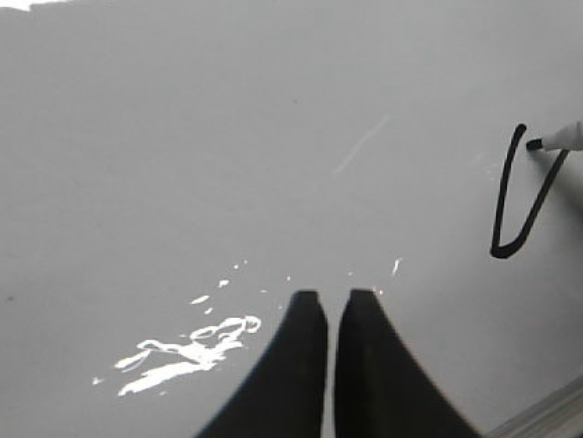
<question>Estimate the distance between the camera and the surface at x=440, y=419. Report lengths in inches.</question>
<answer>The camera is 3.1 in from the surface at x=440, y=419.</answer>
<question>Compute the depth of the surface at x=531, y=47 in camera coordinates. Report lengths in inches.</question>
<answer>The depth is 12.5 in.</answer>
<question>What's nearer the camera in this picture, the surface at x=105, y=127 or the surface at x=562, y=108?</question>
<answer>The surface at x=105, y=127, it seems.</answer>
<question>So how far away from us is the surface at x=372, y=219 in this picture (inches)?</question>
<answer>About 10.4 in.</answer>
